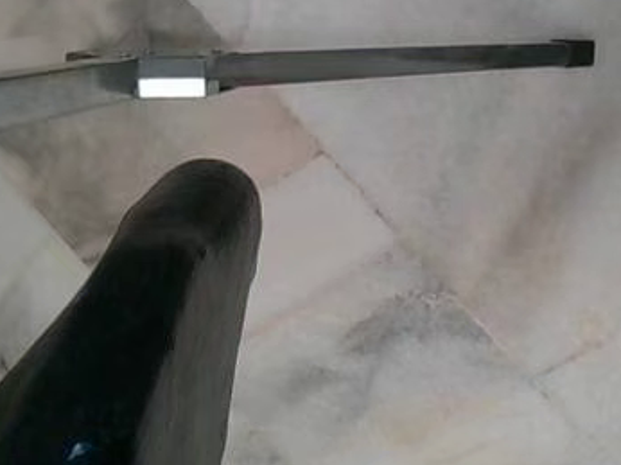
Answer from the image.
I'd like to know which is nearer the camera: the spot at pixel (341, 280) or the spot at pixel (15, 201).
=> The spot at pixel (341, 280).
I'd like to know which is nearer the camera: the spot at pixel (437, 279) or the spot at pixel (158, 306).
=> The spot at pixel (158, 306).
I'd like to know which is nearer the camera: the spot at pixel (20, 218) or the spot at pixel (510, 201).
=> The spot at pixel (510, 201).
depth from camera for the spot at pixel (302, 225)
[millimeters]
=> 701 mm.
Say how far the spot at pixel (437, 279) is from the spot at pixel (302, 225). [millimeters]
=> 140 mm.
